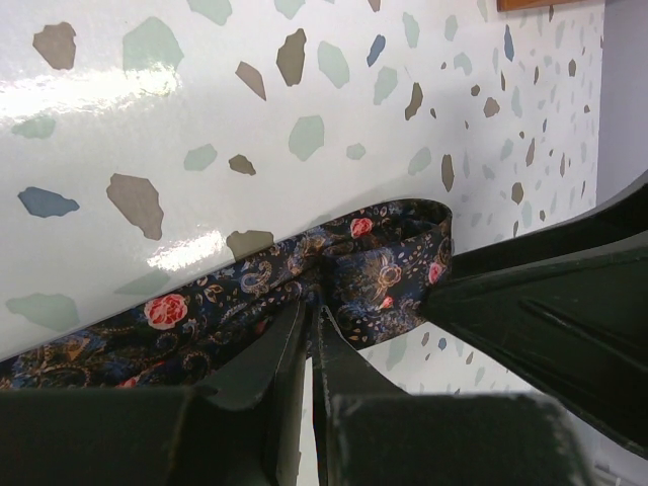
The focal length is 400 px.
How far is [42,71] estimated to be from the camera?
0.09 metres

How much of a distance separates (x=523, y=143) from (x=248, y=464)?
294 mm

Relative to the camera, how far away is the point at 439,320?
151 mm

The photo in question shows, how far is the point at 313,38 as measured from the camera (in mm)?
144

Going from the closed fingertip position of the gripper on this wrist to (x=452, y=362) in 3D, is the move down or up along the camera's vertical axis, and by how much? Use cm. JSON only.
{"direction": "down", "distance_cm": 5.0}

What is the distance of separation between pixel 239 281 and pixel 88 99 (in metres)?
0.07

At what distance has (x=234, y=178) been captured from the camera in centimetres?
13.0

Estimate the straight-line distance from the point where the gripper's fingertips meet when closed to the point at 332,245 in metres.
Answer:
0.03

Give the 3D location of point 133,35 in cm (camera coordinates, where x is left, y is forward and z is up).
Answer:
(5.3, 10.4, 5.6)

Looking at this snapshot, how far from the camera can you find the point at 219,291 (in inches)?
4.99

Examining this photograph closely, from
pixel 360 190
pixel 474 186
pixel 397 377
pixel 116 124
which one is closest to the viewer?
pixel 116 124

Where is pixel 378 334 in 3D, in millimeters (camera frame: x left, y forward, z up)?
(-18, 149, -33)

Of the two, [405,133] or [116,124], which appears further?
[405,133]

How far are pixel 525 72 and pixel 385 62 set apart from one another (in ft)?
0.50

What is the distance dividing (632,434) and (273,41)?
0.557ft

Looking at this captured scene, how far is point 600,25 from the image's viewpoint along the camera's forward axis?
365mm

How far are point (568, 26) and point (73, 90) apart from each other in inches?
14.10

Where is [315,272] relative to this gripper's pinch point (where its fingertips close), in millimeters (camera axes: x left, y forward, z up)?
(-2, 5, 14)

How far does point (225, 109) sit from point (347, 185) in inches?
2.40

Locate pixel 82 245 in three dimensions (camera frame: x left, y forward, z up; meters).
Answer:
(0.065, 0.103, 0.000)

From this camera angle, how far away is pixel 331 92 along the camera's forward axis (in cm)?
15.3

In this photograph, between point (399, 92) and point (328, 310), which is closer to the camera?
point (328, 310)

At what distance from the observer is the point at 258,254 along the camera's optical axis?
137mm

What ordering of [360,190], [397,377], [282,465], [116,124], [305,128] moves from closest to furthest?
[282,465] → [116,124] → [305,128] → [360,190] → [397,377]

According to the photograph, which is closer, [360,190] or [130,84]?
[130,84]

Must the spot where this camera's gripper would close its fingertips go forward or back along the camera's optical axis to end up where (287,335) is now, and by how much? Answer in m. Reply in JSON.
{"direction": "back", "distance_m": 0.041}

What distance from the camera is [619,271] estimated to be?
0.12m
